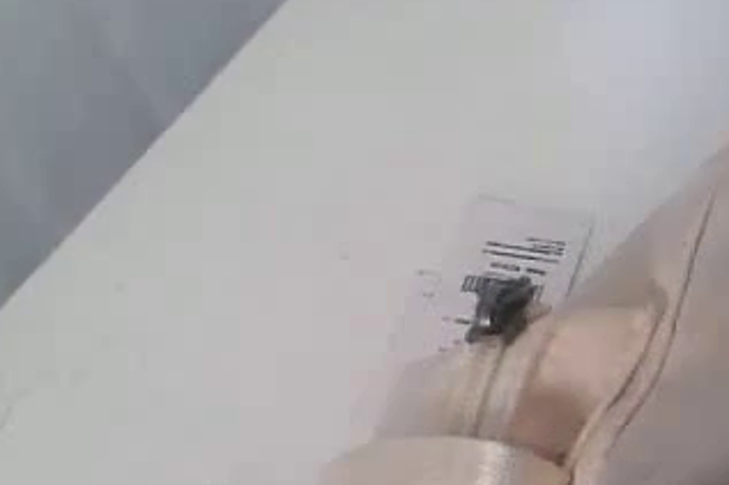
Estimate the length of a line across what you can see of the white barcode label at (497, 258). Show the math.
Physical size ≈ 7.6 cm
Edge pixels: (416, 292), (591, 221)
Size in pixels = √((591 - 416)² + (292 - 221)²) = 189 px
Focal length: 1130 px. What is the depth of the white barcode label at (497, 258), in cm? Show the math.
Distance = focal length × physical size / size in pixels = 1130 × 7.6 / 189 = 45.4 cm
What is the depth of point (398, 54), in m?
0.543
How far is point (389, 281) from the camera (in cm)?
45.6
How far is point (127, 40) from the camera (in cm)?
54.3
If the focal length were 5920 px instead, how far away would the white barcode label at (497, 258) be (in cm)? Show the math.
Distance = focal length × physical size / size in pixels = 5920 × 7.6 / 189 = 238.1 cm
